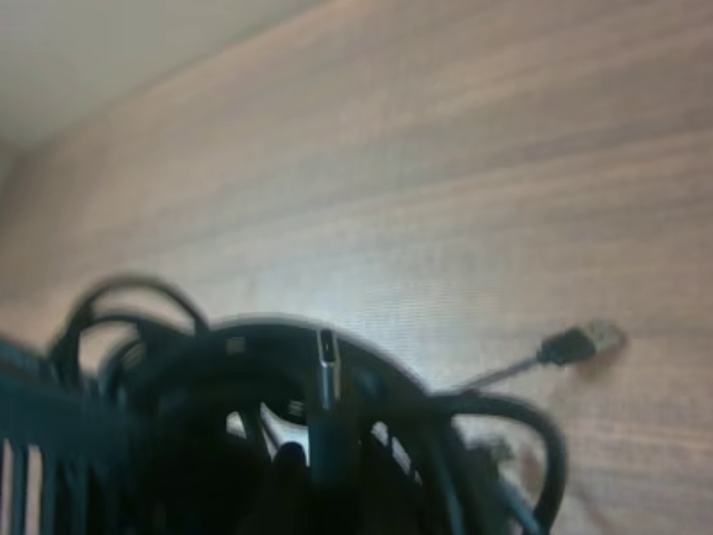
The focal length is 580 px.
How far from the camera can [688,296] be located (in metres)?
0.243

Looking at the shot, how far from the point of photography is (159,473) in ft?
0.318

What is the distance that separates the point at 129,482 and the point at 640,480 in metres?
0.200

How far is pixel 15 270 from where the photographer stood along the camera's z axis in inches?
26.27

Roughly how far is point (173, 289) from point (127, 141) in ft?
0.894

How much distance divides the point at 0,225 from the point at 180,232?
437 mm

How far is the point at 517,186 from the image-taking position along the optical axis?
1.036ft

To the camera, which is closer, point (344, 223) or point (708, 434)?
point (708, 434)

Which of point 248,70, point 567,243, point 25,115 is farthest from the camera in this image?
point 25,115

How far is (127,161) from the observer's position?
621 millimetres

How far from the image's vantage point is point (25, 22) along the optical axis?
2.044ft

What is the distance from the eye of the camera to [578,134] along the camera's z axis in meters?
0.308

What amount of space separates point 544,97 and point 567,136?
34 mm

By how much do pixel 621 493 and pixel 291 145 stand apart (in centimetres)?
33.2

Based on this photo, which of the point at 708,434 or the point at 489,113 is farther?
the point at 489,113

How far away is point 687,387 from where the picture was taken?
22.9cm

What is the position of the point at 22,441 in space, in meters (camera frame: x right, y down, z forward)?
(-0.051, 0.026, 0.086)

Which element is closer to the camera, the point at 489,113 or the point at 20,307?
the point at 489,113

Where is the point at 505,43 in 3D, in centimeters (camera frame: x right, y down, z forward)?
(9.4, -14.3, 37.0)

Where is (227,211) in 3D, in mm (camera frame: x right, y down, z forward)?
(-106, -46, 466)

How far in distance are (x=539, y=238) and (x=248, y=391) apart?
0.221 meters

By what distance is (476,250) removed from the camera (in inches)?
12.30

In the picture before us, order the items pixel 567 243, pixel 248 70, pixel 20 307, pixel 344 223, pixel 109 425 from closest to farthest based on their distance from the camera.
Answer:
pixel 109 425 → pixel 567 243 → pixel 344 223 → pixel 248 70 → pixel 20 307
